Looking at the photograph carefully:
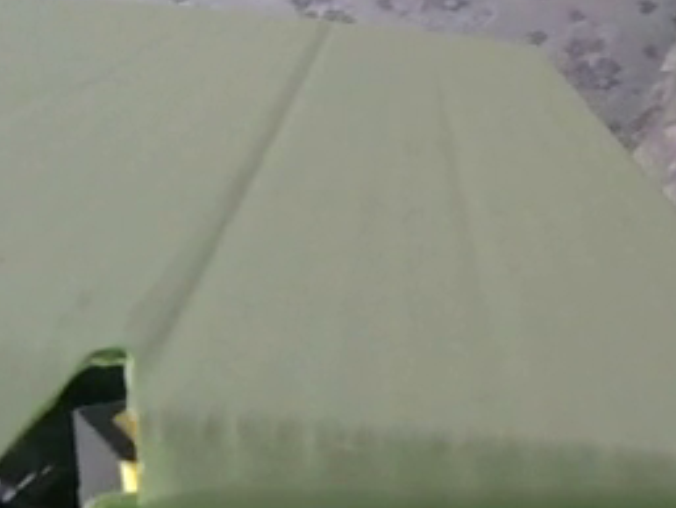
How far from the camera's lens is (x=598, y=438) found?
51mm

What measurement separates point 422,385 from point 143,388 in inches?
0.57

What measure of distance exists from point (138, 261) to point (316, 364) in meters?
0.017

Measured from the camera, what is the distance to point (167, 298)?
0.063 meters

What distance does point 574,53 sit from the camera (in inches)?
29.23

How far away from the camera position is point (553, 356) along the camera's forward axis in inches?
2.31

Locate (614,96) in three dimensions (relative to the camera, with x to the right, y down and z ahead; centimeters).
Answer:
(20.7, -11.9, 75.1)

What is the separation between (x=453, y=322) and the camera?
6.2cm

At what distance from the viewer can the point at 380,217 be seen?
77 millimetres

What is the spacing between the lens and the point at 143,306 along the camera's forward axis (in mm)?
62

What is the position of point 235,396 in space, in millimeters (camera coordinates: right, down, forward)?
(-5, 7, 54)

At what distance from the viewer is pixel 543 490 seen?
1.99 inches

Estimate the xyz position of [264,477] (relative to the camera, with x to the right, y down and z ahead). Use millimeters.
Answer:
(-3, 11, 52)

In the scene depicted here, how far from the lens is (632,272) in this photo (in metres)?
0.070
